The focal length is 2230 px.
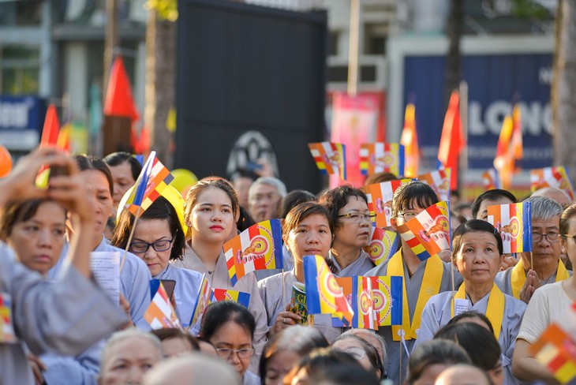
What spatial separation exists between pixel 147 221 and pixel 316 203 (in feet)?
4.45

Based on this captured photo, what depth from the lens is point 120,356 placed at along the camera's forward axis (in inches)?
301

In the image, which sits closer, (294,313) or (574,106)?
(294,313)

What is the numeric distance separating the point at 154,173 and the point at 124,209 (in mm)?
283

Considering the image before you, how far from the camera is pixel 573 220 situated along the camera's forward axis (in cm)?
1052

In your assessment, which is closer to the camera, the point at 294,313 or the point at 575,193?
the point at 294,313

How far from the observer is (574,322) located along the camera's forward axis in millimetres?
6648

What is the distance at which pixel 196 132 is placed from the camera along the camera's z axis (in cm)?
2039

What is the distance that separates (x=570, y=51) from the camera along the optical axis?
27.7 m

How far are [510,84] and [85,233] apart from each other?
45428 millimetres

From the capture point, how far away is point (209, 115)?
2087 cm

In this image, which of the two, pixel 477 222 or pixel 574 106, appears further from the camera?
pixel 574 106

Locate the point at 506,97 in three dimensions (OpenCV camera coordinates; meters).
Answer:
(5.08, -2.21, 51.81)

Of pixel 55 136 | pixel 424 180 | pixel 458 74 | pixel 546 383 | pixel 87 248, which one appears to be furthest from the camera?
pixel 458 74

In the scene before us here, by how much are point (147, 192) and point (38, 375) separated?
111 inches

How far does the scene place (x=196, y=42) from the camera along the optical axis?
2064 centimetres

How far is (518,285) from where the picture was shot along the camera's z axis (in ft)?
41.1

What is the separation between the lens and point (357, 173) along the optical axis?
20547mm

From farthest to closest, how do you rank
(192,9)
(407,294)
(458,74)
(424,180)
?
(458,74)
(192,9)
(424,180)
(407,294)

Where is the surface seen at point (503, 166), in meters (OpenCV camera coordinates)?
(2.90, -0.36, 30.03)

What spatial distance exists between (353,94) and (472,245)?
3219cm

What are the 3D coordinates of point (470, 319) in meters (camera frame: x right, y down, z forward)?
(0.80, 0.55, 9.70)

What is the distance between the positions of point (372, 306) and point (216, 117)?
1019 cm
